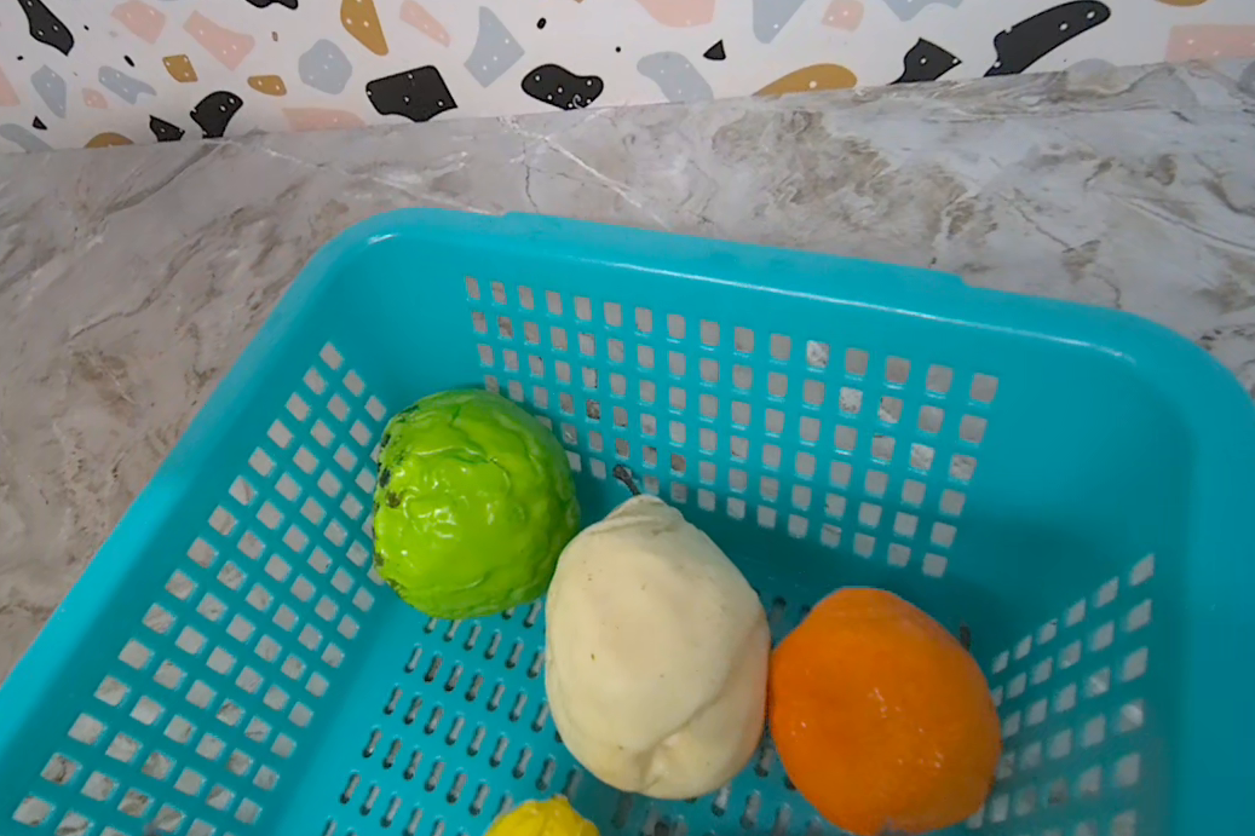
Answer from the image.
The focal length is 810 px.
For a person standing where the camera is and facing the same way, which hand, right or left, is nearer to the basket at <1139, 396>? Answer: right
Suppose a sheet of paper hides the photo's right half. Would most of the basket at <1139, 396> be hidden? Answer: yes
